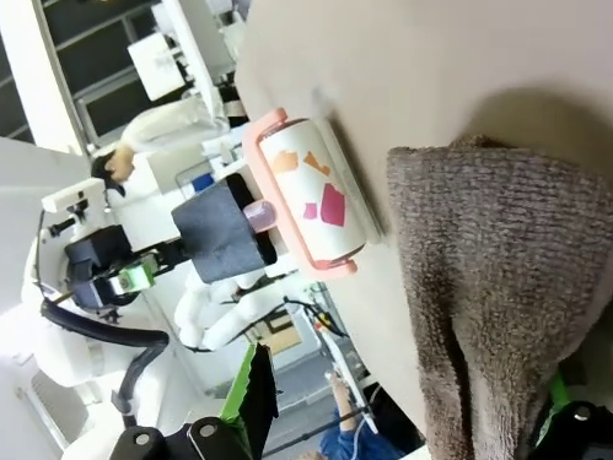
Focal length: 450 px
What's the camera depth reading for the surface at (410, 348)? A rough figure will do.
Answer:
42 centimetres
What's the camera depth reading for the cloth seen at (507, 280)? A rough figure will do.
Answer:
11 centimetres
What's the camera depth reading for the surface at (127, 107)? A rough figure will do.
Answer:
515 centimetres
What's the camera depth reading for the surface at (584, 228)? A rough figure will do.
Answer:
9 centimetres
What's the camera depth reading for the surface at (520, 293)? A rough figure will do.
Answer:
11 centimetres
What's the camera depth reading for the surface at (25, 416)? A rough figure will do.
Answer:
211 centimetres
